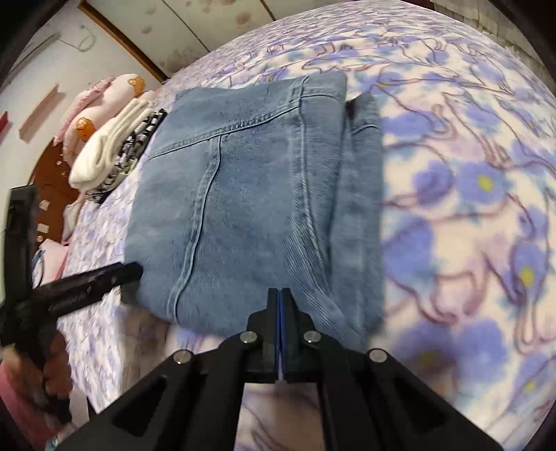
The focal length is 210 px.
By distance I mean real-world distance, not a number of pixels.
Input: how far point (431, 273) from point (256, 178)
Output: Estimated: 14.2 centimetres.
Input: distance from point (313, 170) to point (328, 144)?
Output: I'd say 2.6 centimetres.
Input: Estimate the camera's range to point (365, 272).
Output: Looks like 11.8 centimetres.
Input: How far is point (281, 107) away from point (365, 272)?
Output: I'd say 15.7 centimetres.
